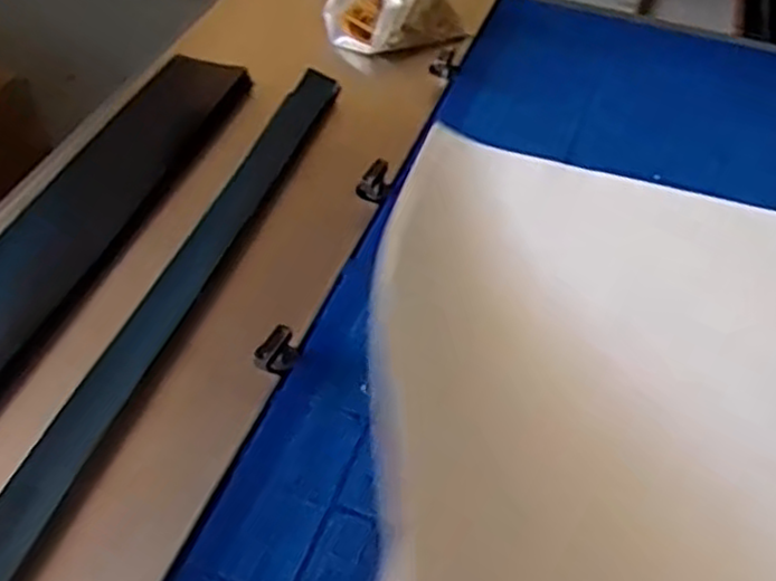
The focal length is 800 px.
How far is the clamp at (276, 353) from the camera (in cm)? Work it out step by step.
Edges: (290, 328), (257, 366)
Physical size ≈ 5.3 cm
Size in the image = √((290 - 257)² + (366 - 328)²) = 50 px
Distance from the camera = focal length × physical size / size in the image = 800 × 5.3 / 50 = 84.8 cm
